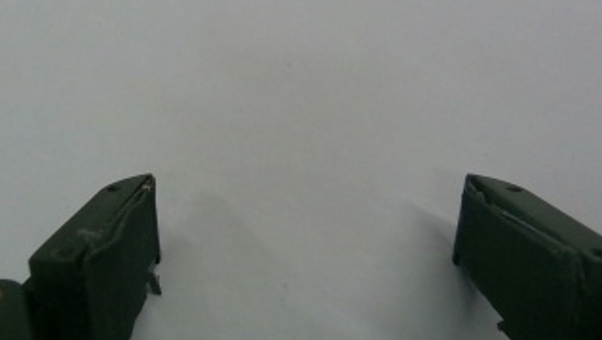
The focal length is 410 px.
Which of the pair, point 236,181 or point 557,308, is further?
point 236,181

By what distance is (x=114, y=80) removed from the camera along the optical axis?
0.134 m

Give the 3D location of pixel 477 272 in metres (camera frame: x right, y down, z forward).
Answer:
(0.036, 0.021, 0.086)

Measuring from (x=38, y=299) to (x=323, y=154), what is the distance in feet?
0.274

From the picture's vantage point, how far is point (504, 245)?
0.256 ft

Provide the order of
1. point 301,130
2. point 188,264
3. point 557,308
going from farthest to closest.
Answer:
1. point 301,130
2. point 188,264
3. point 557,308

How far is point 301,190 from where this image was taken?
0.118 metres

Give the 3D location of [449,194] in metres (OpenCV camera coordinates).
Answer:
(0.042, 0.007, 0.121)

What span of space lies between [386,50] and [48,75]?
11.6cm

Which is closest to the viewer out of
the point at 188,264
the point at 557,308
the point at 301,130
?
the point at 557,308

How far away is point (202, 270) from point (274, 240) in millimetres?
21

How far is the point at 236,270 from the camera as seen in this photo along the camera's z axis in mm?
106

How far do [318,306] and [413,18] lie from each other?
0.110 m

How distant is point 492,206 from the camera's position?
8.3 centimetres

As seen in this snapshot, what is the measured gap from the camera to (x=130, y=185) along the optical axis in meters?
0.083

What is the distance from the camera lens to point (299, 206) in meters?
0.116

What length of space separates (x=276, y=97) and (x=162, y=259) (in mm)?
62

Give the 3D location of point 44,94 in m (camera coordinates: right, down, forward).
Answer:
(-0.084, -0.025, 0.130)

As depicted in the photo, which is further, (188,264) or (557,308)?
(188,264)

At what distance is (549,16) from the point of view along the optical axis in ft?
0.531

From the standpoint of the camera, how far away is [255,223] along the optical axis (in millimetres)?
113

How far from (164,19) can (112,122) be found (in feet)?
0.155

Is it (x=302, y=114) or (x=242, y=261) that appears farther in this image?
(x=302, y=114)
